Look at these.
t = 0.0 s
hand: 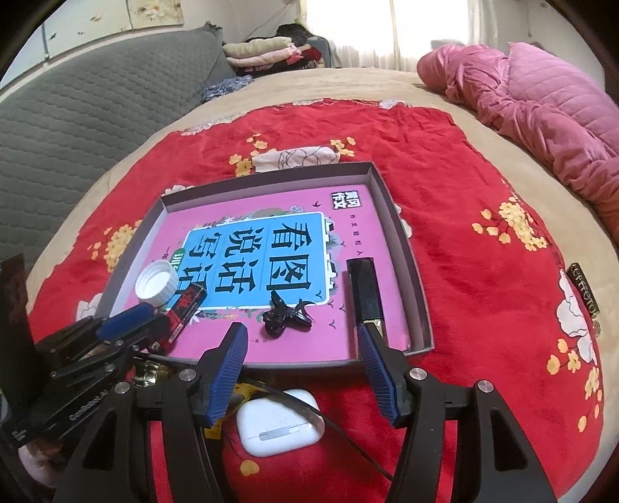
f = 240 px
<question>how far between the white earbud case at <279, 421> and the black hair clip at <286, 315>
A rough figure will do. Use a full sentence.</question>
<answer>A string stretched from the white earbud case at <279, 421> to the black hair clip at <286, 315> would measure 8 centimetres.</answer>
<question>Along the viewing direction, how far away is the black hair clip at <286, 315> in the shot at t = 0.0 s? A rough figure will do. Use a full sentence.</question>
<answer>The image puts the black hair clip at <286, 315> in the shot at t = 0.0 s at a depth of 17 centimetres.</answer>
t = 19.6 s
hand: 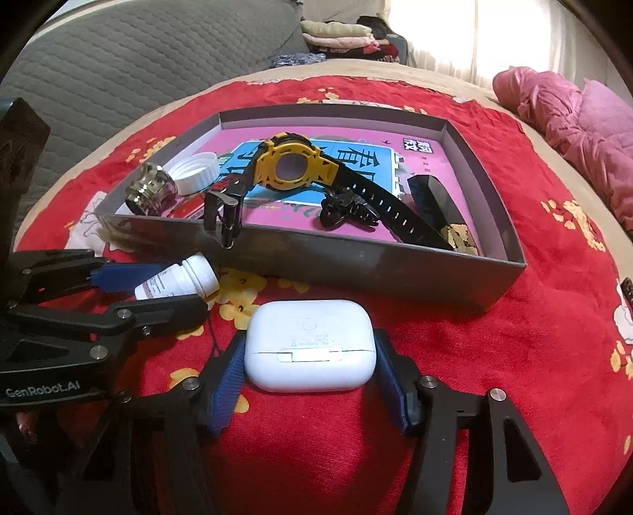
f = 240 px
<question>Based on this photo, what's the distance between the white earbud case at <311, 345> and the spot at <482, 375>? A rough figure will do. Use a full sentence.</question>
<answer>The distance from the white earbud case at <311, 345> to the spot at <482, 375> is 8 centimetres.</answer>
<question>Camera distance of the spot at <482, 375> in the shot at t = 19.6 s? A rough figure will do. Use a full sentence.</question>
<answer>Relative to the camera, the spot at <482, 375> in the shot at t = 19.6 s sits at a depth of 9 centimetres.</answer>
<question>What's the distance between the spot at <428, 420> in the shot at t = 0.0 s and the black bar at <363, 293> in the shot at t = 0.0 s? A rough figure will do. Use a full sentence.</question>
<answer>The estimated distance from the black bar at <363, 293> in the shot at t = 0.0 s to the spot at <428, 420> in the shot at t = 0.0 s is 11 centimetres.</answer>
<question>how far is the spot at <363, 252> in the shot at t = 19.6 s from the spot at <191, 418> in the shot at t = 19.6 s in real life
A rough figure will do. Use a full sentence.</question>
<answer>A straight line from the spot at <191, 418> in the shot at t = 19.6 s to the spot at <363, 252> in the shot at t = 19.6 s would be 9 centimetres long.</answer>
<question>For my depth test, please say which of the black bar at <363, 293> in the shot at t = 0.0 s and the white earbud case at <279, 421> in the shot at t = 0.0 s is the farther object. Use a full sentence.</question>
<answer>Checking the black bar at <363, 293> in the shot at t = 0.0 s against the white earbud case at <279, 421> in the shot at t = 0.0 s, the farther from the camera turns out to be the black bar.</answer>
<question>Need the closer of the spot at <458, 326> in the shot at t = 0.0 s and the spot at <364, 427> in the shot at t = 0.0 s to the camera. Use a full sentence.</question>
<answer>Of the spot at <458, 326> in the shot at t = 0.0 s and the spot at <364, 427> in the shot at t = 0.0 s, the lower depth value goes to the spot at <364, 427> in the shot at t = 0.0 s.</answer>
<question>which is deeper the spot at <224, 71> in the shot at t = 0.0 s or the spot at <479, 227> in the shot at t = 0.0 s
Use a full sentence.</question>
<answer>Out of the spot at <224, 71> in the shot at t = 0.0 s and the spot at <479, 227> in the shot at t = 0.0 s, the one further from the camera is the spot at <224, 71> in the shot at t = 0.0 s.</answer>
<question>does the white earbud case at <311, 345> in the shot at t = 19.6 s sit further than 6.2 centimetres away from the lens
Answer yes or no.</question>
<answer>yes</answer>
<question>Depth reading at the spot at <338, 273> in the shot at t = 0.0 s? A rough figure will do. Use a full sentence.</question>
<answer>The depth of the spot at <338, 273> in the shot at t = 0.0 s is 20 centimetres.</answer>
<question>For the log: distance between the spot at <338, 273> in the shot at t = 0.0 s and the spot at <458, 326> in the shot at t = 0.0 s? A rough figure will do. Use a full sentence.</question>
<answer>The distance from the spot at <338, 273> in the shot at t = 0.0 s to the spot at <458, 326> in the shot at t = 0.0 s is 11 centimetres.</answer>
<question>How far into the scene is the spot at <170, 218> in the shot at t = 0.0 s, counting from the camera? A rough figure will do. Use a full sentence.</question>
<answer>The range from the camera to the spot at <170, 218> in the shot at t = 0.0 s is 30 centimetres.</answer>
